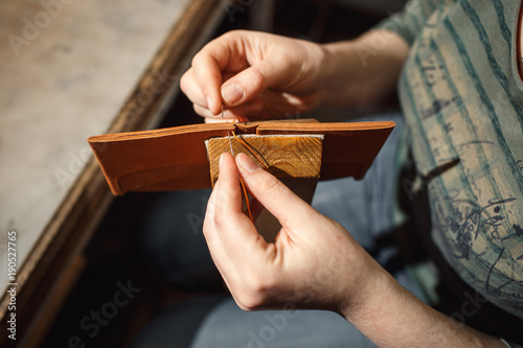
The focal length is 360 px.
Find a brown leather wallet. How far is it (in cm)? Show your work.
Pixel: (191, 158)
Opposite edges: (99, 162), (388, 135)
Apparent size = sqrt((388 - 99)^2 + (162 - 135)^2) = 290 px
True size ≈ 20.5 cm
Distance = focal length * true size / apparent size = 360 * 20.5 / 290 = 25.4 cm
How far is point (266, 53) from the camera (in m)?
0.31
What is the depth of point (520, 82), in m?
0.23
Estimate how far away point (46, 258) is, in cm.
28.2
